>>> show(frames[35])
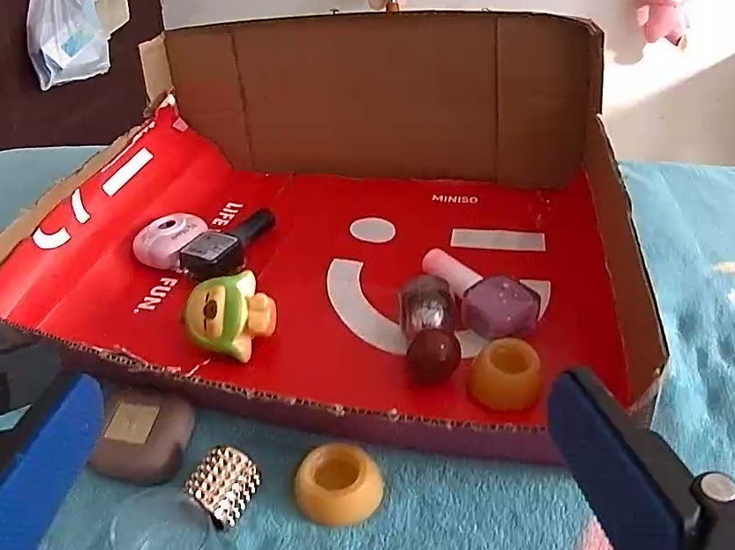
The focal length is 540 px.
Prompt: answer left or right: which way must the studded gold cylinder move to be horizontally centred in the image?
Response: right

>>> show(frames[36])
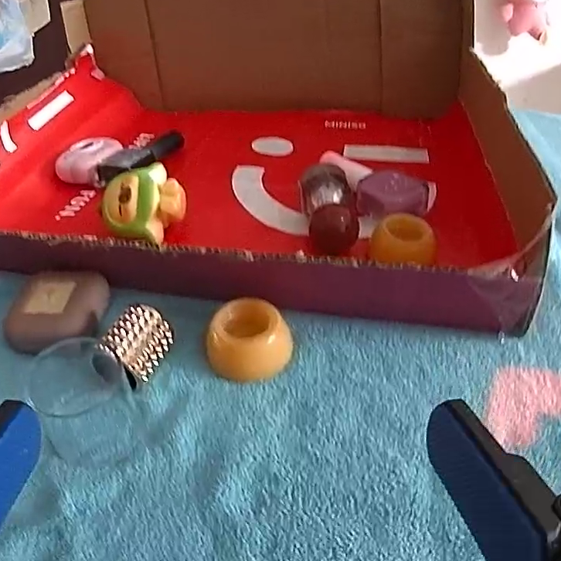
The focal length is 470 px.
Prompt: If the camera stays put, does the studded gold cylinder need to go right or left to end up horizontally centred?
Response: right

